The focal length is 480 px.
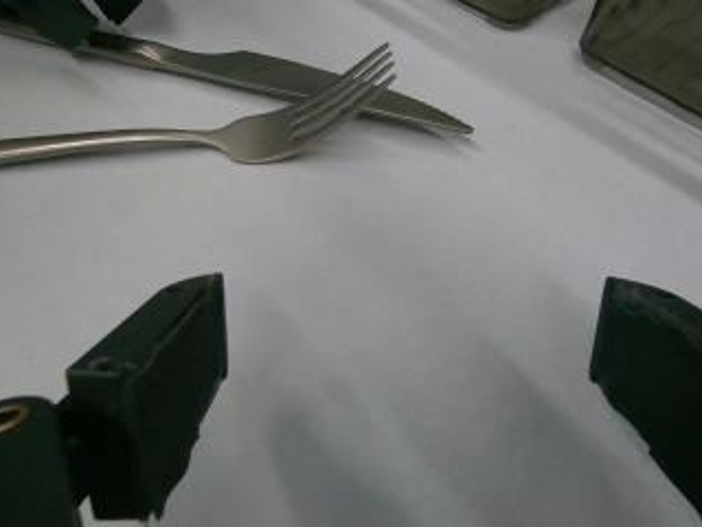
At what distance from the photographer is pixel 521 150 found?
15.5 cm

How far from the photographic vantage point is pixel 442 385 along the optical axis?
11.3 centimetres

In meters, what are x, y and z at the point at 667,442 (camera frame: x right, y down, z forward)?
(0.049, 0.027, 0.071)

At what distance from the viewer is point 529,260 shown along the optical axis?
132 millimetres

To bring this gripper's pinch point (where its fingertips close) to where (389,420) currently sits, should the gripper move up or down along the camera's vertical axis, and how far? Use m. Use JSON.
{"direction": "down", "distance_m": 0.030}

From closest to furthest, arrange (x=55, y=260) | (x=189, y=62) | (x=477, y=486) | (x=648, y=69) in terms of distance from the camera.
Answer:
(x=477, y=486) → (x=55, y=260) → (x=648, y=69) → (x=189, y=62)

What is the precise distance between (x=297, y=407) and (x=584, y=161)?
11.7cm

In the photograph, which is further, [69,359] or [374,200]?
[374,200]

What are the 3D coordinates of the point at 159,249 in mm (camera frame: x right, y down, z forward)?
(-55, -4, 139)

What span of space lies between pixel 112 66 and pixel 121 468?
17.6 cm

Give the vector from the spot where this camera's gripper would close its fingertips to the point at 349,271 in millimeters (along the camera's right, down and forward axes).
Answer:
(-12, -4, 20)

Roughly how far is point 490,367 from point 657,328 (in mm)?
48

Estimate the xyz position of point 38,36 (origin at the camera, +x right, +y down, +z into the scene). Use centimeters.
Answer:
(-12.8, -9.3, 19.6)

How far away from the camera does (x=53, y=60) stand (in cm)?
19.2

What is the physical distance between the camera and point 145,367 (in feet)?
0.203

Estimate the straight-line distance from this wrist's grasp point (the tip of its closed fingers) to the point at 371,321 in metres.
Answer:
0.015

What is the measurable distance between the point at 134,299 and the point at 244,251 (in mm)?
32

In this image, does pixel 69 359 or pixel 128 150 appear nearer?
pixel 69 359

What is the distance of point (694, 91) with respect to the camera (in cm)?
15.4

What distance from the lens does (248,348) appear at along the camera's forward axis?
0.396 ft

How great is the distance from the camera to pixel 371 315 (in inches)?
4.91

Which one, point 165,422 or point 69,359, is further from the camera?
point 69,359

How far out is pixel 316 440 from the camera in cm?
10.8

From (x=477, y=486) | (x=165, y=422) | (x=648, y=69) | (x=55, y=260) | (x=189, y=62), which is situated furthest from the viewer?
(x=189, y=62)

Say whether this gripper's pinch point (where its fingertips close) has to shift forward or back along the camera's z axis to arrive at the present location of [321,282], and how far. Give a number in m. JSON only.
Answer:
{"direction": "forward", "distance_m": 0.018}

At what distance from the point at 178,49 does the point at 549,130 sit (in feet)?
0.469

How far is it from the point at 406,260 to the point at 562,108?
86 mm
